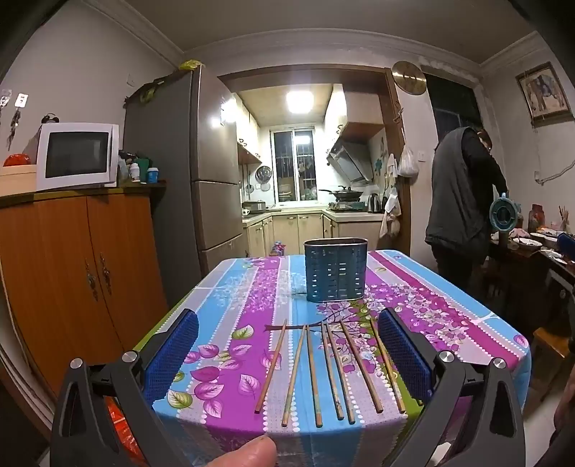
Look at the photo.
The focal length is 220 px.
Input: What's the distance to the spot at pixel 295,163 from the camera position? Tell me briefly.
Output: 3.77 m or so.
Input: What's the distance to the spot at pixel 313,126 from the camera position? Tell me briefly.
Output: 3.52 m or so.
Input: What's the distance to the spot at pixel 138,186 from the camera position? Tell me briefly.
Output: 0.80 m or so.
